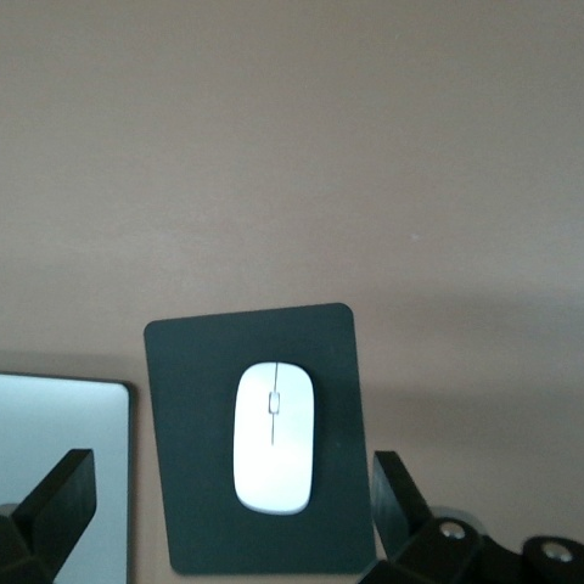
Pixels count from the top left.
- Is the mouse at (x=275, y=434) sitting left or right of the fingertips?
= right
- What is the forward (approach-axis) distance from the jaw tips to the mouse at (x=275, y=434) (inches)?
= 6.8
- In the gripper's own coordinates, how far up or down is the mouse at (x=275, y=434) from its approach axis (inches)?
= down: 2.1
